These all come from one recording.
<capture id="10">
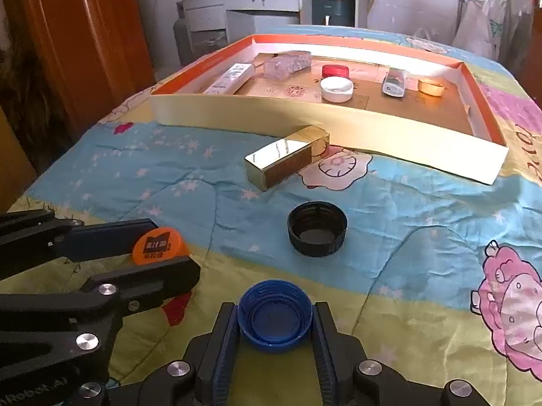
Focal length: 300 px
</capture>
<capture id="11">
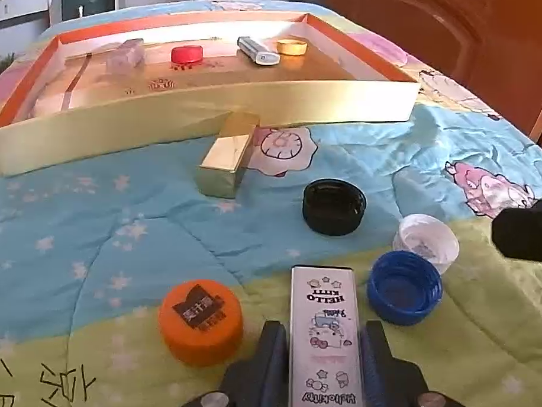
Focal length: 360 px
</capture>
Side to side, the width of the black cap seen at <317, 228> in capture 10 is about 30 mm.
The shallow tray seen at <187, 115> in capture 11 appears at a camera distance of 196 mm.
